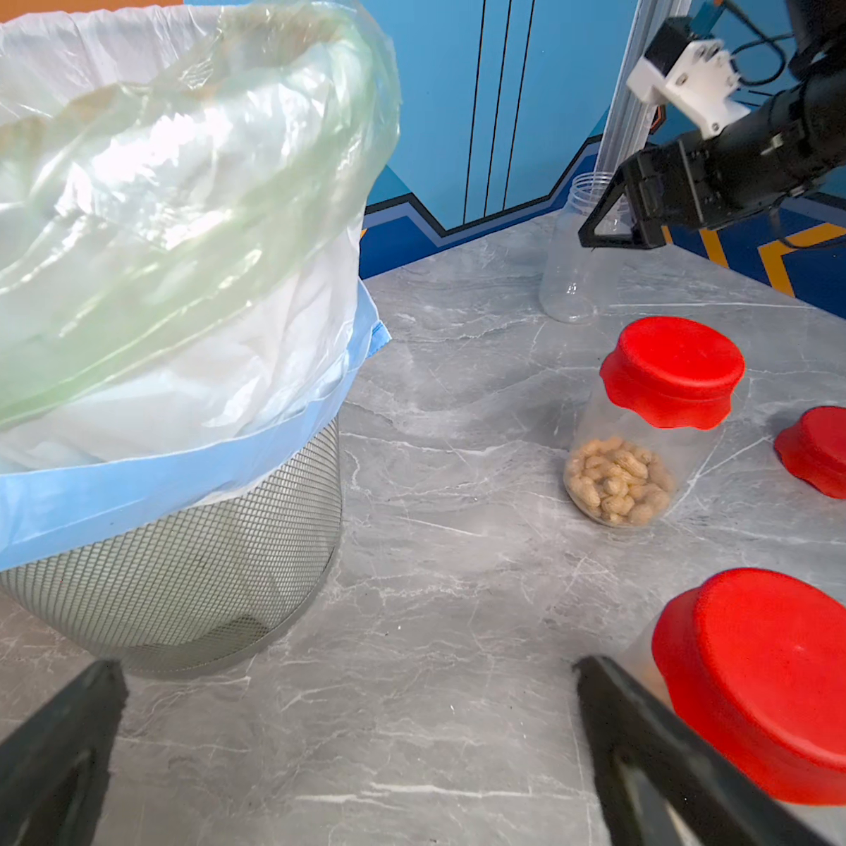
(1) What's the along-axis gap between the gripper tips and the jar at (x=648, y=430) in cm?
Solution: 18.8 centimetres
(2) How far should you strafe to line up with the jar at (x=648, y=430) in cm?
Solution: right by 17.7 centimetres
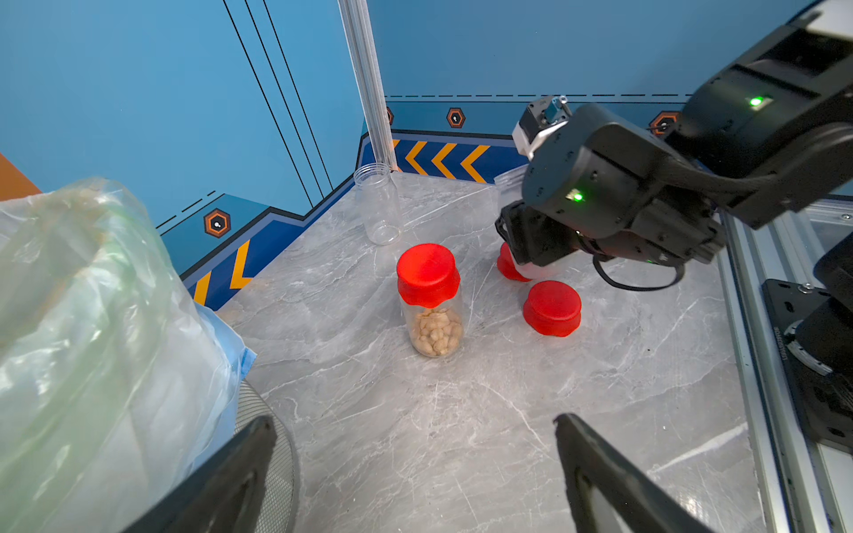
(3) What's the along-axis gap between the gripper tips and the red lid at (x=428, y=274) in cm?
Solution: 21.3 centimetres
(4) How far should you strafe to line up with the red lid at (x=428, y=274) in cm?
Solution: right by 1.1 centimetres
